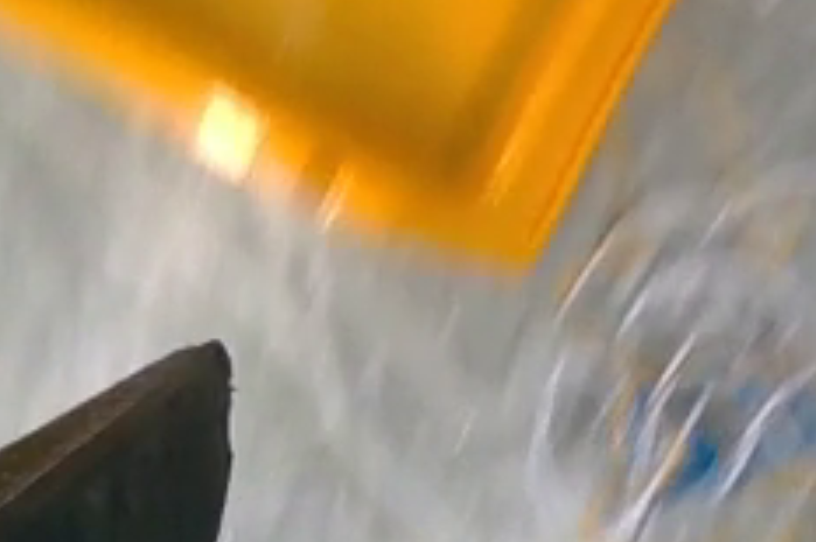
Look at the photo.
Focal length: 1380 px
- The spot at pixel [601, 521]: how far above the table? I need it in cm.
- 0.0 centimetres
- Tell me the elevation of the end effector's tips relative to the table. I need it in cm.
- 22.7 centimetres
